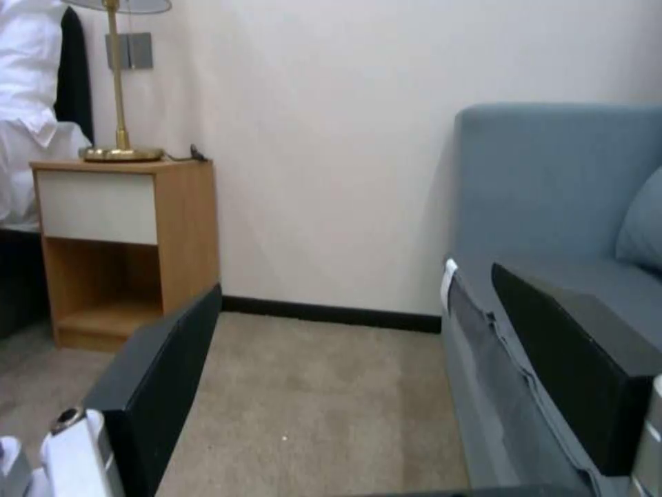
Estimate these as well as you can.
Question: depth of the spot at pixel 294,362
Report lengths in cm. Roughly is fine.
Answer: 102 cm

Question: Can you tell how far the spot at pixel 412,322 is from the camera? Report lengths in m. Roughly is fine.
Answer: 1.19 m

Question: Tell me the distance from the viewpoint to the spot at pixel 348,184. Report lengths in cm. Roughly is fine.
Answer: 115 cm

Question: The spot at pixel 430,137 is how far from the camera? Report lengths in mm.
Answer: 1079 mm

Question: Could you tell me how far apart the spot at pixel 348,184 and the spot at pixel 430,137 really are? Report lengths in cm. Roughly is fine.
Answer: 29 cm

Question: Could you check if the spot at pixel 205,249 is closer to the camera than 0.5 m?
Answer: No

